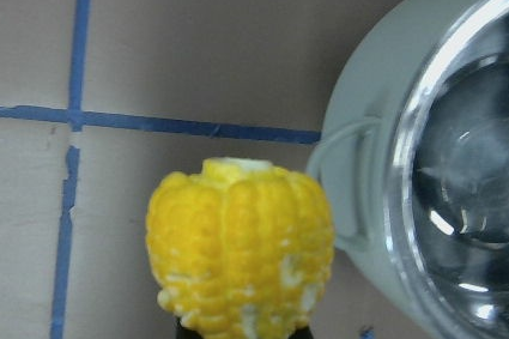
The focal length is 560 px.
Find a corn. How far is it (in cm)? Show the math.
Pixel: (241, 231)
Opposite edges: (159, 292), (322, 292)
Size in pixels = 322 − 159 = 163 px
Physical size ≈ 3.9 cm
Depth = focal length × physical size / size in pixels = 560 × 3.9 / 163 = 13.4 cm
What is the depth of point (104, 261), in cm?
41.6
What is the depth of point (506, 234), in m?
0.39
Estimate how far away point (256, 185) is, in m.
0.13
